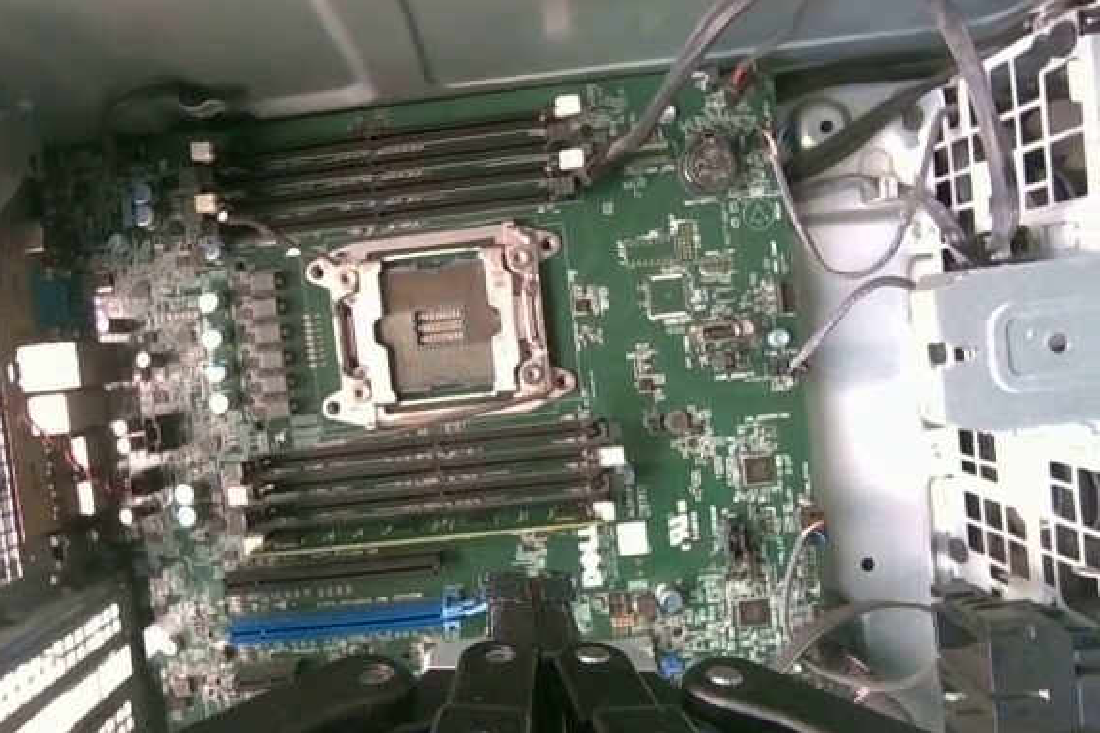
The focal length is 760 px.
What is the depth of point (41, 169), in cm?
30.3
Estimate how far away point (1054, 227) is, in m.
0.24
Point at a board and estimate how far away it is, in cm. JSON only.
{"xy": [667, 294], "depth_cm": 30.7}
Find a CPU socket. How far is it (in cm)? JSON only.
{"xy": [436, 311], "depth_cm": 30.9}
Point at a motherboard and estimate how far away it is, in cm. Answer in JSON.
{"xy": [436, 361], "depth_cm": 30.9}
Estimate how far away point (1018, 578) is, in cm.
28.2
